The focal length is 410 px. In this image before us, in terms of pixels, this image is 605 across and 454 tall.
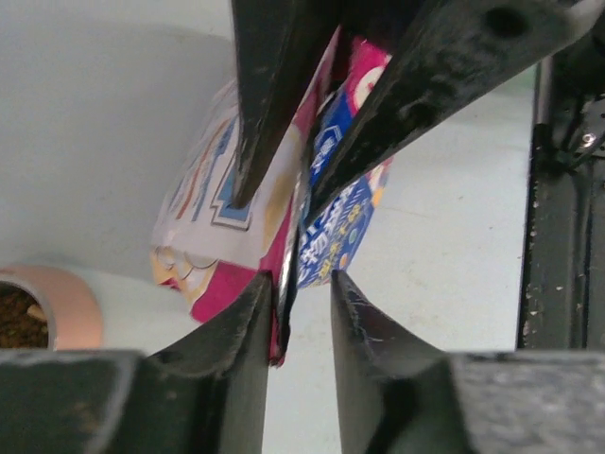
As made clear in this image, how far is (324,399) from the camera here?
0.401 m

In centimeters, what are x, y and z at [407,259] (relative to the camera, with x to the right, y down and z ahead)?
(11.2, 3.5, 43.1)

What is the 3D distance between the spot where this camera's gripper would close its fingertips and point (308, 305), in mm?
282

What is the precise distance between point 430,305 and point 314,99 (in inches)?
12.49

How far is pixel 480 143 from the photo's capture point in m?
0.458

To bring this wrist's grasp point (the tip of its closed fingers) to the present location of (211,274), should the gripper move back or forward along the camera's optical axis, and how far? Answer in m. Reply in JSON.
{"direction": "forward", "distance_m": 0.046}

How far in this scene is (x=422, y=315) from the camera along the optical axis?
1.365 feet

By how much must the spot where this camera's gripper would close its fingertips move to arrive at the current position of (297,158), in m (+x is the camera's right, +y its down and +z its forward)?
(-0.002, -0.046, 0.017)

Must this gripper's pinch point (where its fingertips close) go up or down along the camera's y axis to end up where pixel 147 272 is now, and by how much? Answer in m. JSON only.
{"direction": "down", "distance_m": 0.031}

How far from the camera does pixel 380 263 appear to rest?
43.1cm

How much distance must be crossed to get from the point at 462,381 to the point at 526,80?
0.541m

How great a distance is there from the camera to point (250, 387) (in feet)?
0.269

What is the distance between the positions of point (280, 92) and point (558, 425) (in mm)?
108

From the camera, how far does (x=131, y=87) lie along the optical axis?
49.7 cm

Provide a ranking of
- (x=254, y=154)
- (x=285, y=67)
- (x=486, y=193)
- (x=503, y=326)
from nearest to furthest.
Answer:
(x=285, y=67), (x=254, y=154), (x=503, y=326), (x=486, y=193)

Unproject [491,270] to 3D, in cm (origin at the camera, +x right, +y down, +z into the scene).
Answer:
(19.9, 4.6, 42.3)

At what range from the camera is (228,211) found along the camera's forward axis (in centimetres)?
20.0

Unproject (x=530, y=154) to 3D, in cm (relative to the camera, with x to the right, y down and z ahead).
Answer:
(25.7, -8.1, 45.1)

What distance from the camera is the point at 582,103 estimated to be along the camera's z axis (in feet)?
1.458

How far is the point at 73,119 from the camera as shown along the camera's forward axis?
1.609 feet

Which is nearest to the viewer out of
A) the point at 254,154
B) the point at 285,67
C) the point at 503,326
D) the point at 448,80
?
the point at 448,80

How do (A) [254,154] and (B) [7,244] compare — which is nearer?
(A) [254,154]

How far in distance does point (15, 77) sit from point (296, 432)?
0.538 meters

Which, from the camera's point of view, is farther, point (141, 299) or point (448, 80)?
point (141, 299)

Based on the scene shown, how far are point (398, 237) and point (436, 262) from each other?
4.7cm

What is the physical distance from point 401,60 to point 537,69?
19.10 inches

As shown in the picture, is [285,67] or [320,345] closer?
[285,67]
